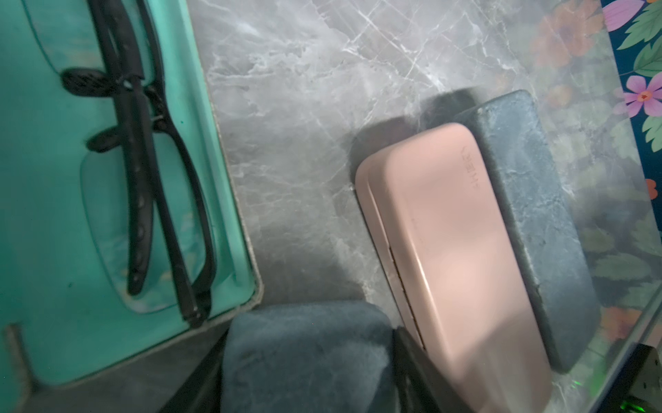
Please give the three-axis offset from the jaws to the closed pink case at (451, 257). (Unit: m)
Right: 0.063 meters, up: 0.017 meters, forward: 0.027 meters.

End effector frame, image vertical: up or down toward the closed grey case at (530, 200)?
Up.

Could you tell me how far to the left or right the closed grey case at (530, 200) is from the fingers in m?
Right: 0.125 meters.

